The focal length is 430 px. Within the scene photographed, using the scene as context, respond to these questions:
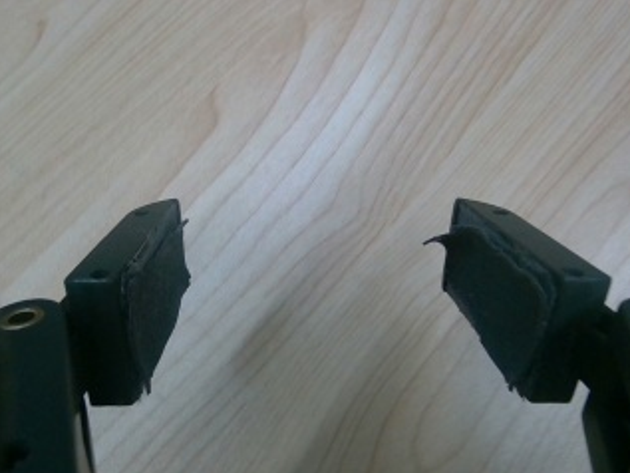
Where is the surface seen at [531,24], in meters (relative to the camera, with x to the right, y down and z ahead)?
(0.083, -0.081, 0.170)

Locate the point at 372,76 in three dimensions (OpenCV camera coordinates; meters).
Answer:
(0.022, -0.061, 0.166)

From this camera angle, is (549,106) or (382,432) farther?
(549,106)

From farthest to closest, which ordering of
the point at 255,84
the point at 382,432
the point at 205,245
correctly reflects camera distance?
the point at 255,84, the point at 205,245, the point at 382,432

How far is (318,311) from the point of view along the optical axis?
132 mm

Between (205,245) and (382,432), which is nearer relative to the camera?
(382,432)

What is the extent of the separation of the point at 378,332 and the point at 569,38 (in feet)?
0.437

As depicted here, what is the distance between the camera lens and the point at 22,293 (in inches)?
5.49

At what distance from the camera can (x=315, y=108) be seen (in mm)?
162

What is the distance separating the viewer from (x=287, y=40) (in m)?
0.176

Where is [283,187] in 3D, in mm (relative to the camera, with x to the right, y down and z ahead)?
(-11, -17, 150)

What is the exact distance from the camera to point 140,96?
0.170m

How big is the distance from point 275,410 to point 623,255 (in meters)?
0.112

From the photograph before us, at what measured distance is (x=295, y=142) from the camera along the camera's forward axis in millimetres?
157

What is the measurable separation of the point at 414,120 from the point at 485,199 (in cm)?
3.8

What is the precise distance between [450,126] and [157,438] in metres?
0.138

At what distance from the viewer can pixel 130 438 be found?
0.120 meters

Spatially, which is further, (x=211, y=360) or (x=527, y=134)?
(x=527, y=134)

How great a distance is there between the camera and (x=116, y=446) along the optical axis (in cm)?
12.0

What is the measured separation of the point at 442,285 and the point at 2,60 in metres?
0.207

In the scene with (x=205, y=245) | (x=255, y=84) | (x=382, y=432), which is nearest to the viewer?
(x=382, y=432)

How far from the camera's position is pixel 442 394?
12.1 centimetres

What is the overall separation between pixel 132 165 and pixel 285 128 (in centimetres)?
5.9
